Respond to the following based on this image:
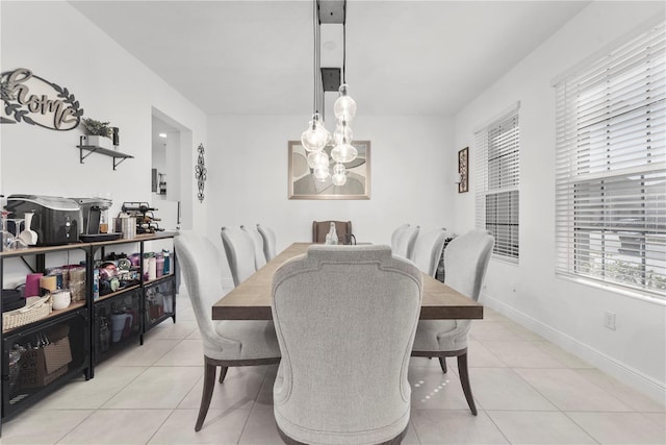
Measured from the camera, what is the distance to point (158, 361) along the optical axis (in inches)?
89.5

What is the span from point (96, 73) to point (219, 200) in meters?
2.46

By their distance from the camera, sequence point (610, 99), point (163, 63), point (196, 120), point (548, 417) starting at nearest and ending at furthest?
point (548, 417), point (610, 99), point (163, 63), point (196, 120)

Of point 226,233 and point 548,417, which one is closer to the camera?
point 548,417

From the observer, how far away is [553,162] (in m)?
2.64

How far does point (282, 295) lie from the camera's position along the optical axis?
85 cm

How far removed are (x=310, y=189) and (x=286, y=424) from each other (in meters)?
3.91

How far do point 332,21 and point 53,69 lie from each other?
6.69ft

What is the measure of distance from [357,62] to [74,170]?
104 inches

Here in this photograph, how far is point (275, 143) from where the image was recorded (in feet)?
15.5

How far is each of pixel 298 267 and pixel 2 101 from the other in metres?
2.26

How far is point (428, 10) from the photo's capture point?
7.53ft

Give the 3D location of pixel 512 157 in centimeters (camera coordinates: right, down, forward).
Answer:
(199, -72, 332)

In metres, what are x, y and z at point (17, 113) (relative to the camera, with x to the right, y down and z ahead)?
(-1.95, -0.68, 1.85)

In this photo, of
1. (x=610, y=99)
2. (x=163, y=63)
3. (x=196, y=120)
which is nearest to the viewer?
(x=610, y=99)

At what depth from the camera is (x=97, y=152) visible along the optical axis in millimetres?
2482

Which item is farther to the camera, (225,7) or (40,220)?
(225,7)

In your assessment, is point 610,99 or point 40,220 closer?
point 40,220

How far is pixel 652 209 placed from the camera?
73.2 inches

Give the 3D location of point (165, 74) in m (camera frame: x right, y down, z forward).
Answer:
(-1.87, -1.65, 3.34)

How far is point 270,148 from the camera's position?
4.73m

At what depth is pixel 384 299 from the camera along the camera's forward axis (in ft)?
2.74

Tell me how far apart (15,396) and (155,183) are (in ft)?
17.8
